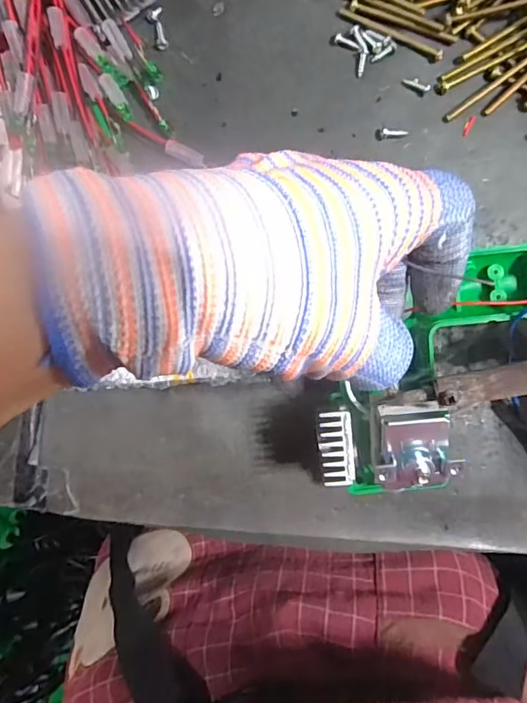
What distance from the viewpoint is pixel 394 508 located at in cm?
25.3

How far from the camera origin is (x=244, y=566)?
1.131 ft

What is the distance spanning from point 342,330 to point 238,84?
0.182 metres

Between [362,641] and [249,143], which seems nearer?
[249,143]

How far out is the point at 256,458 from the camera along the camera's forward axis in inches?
9.96

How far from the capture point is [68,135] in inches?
9.36

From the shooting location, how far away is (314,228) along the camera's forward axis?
0.392 feet

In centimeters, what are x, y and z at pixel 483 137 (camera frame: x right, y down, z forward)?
(11.5, -11.2, 24.7)

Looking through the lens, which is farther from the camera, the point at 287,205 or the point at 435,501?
the point at 435,501

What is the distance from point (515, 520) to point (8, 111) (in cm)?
32.5

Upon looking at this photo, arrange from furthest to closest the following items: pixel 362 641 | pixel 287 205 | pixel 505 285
pixel 362 641
pixel 505 285
pixel 287 205

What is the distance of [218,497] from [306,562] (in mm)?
119

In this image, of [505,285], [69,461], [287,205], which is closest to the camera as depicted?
[287,205]

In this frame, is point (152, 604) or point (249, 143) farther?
point (152, 604)

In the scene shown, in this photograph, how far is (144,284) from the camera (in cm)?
9.9

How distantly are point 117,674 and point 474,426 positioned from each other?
10.33 inches

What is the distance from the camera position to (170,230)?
0.103 metres

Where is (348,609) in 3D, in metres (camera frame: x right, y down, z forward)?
(0.050, 0.149, 0.295)

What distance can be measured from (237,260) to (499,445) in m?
0.202

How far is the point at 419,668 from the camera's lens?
0.913 feet

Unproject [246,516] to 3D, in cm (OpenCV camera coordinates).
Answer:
(-0.8, 8.2, 25.4)

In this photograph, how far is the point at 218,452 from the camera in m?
0.253

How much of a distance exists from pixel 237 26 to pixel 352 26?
0.059 m
